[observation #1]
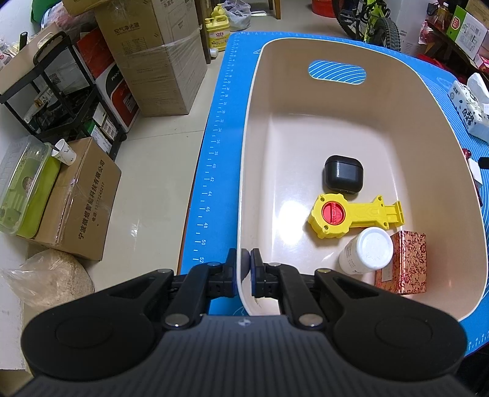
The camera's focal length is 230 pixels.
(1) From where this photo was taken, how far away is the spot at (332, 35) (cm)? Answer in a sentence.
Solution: It's about 130.7 centimeters away.
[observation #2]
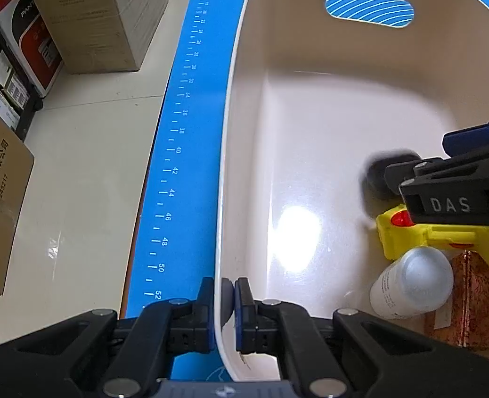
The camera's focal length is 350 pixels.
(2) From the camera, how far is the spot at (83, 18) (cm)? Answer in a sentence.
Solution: It's about 78.5 centimeters away.
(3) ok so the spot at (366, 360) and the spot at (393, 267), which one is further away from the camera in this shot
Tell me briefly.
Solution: Probably the spot at (393, 267).
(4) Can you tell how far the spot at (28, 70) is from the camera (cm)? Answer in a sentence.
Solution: That's 82.8 centimeters.
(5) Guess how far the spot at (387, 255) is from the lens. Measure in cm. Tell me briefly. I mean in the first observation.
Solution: Estimated at 16.5 centimeters.
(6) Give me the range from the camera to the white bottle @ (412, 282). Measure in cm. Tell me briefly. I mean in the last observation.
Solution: Looks like 17.5 centimeters.
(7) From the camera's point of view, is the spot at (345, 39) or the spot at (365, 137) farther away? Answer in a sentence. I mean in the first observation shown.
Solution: I think the spot at (345, 39).
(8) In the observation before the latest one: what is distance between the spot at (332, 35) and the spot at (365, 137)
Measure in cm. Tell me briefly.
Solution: roughly 161.3 centimeters
